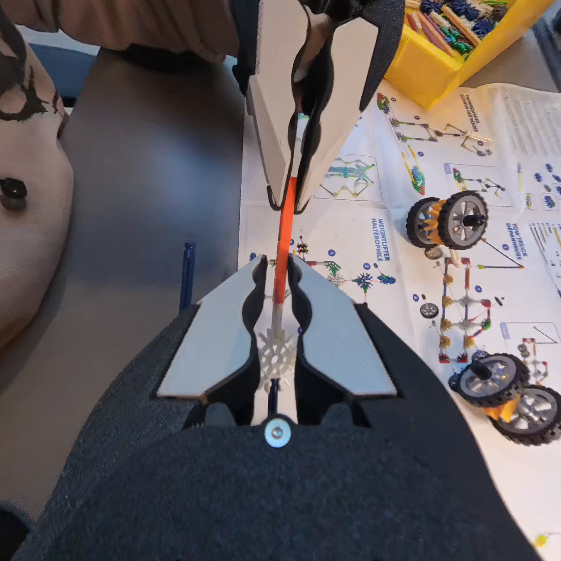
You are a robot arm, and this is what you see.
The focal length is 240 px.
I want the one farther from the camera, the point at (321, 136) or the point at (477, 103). The point at (477, 103)
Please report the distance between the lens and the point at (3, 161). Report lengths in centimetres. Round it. 15 cm
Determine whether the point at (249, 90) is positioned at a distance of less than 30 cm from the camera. Yes
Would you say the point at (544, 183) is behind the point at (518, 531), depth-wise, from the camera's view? Yes
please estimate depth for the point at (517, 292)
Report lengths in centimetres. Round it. 22 cm
